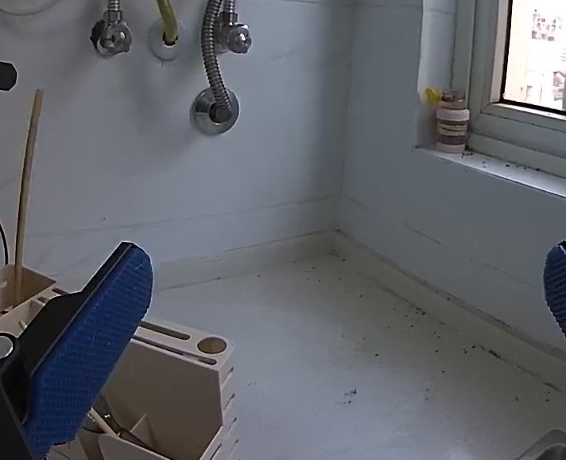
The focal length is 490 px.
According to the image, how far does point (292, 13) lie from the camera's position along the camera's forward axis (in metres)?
0.622

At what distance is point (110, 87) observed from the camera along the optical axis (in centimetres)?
54.9

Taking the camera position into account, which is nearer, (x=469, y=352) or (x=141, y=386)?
(x=141, y=386)

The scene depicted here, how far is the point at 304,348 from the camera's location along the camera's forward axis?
568mm

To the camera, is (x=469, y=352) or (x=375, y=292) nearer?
(x=469, y=352)

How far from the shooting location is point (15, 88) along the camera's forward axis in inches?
19.43

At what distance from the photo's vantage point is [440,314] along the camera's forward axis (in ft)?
2.016

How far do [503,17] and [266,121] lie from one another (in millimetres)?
354

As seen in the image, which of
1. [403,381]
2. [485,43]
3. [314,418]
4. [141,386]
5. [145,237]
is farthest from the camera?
[145,237]

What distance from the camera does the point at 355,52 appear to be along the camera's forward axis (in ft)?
2.245

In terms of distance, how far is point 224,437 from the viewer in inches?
11.98

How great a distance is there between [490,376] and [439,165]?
270 millimetres

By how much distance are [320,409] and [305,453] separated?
0.063 meters

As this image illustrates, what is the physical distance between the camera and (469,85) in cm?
59.5

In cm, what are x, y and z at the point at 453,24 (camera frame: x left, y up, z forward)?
(-22.7, 26.9, 58.0)

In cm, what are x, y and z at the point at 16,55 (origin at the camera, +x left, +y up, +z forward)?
(31.6, 17.9, 47.9)

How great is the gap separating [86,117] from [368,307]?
0.436 metres

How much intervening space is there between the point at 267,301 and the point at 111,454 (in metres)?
0.393

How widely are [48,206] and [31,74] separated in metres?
0.163

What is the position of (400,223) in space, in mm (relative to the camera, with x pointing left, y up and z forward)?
(-163, 7, 672)

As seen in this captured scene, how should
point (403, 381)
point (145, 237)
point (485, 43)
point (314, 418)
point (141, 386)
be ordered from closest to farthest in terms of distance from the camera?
point (141, 386) < point (314, 418) < point (403, 381) < point (485, 43) < point (145, 237)

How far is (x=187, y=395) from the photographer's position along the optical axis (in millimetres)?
298

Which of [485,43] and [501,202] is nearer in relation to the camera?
[501,202]
